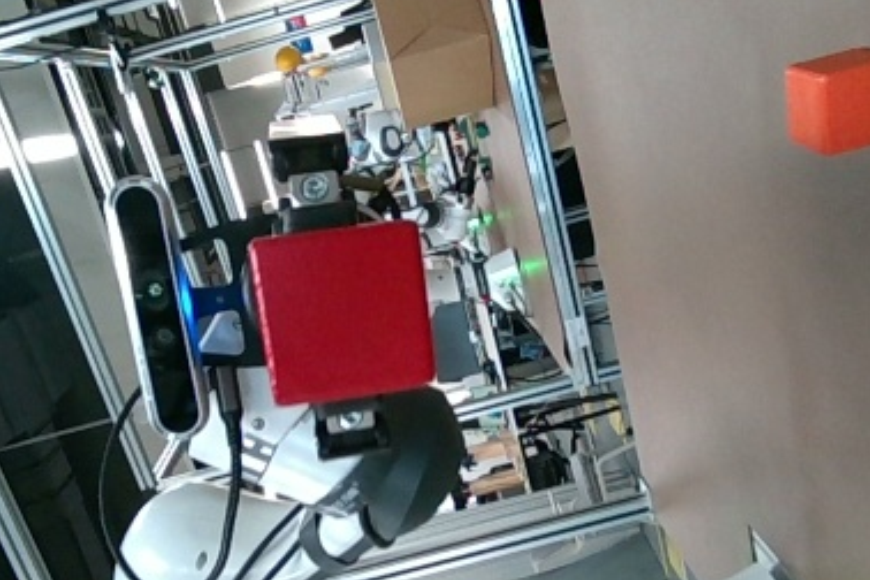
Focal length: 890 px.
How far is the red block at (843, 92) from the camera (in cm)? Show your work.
True size ≈ 6.1 cm
Endpoints: (842, 52), (846, 151)
Size in pixels = √((846 - 842)² + (151 - 52)²) = 99 px
Distance = focal length · true size / size in pixels = 890 · 6.1 / 99 = 54.8 cm
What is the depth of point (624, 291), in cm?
143.3
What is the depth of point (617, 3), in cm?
105.0
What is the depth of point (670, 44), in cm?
90.1
